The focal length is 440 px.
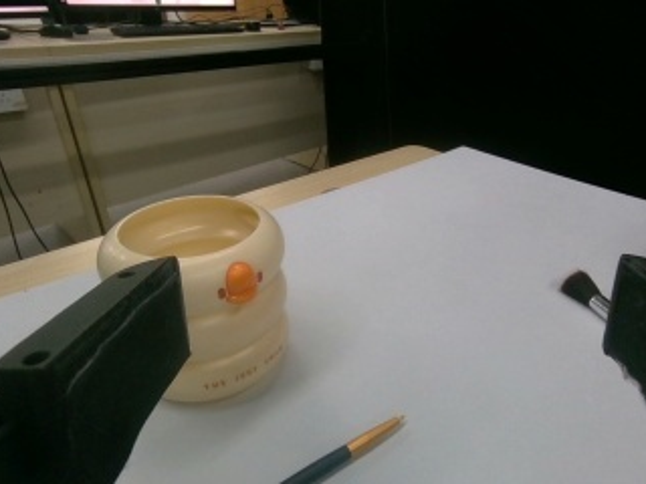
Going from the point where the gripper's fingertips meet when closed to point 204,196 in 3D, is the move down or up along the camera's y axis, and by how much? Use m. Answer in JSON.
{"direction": "up", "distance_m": 0.037}

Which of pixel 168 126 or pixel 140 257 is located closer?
pixel 140 257

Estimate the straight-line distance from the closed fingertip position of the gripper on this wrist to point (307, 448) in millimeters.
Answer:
166

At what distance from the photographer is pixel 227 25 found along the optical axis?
1.734m

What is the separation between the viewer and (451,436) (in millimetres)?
241

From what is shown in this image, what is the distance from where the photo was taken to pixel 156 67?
1046mm

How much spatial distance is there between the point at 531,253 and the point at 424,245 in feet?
0.336

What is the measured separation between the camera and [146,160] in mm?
1519

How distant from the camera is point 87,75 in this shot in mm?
958

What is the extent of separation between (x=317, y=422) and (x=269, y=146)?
1682 mm

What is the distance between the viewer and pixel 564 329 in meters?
0.315

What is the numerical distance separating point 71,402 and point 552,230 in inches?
18.78

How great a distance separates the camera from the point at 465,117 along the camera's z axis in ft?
4.107

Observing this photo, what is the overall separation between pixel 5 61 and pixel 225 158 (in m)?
0.857

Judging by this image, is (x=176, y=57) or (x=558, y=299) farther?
(x=176, y=57)

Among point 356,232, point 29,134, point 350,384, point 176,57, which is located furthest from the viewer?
point 29,134

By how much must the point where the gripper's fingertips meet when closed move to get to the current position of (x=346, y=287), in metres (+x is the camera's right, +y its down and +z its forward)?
(0.003, 0.031, 0.255)

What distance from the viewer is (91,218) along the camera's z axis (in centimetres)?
145.6

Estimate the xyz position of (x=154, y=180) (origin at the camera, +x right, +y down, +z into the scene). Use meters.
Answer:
(-0.585, -0.215, 1.567)

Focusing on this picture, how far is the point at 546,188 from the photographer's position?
0.545 m

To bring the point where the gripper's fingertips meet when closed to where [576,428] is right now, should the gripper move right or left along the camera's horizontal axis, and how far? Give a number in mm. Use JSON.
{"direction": "right", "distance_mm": 129}

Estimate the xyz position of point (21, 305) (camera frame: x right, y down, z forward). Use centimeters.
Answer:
(-23.3, 4.9, 35.2)

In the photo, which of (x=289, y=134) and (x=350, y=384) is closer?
(x=350, y=384)

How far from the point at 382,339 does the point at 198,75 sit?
1.453 metres

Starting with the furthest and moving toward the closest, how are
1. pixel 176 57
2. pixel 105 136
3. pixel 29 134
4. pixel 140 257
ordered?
pixel 105 136 > pixel 29 134 > pixel 176 57 > pixel 140 257

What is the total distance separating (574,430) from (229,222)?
0.245 meters

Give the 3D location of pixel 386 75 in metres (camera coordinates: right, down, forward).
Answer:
(0.223, -0.581, 1.514)
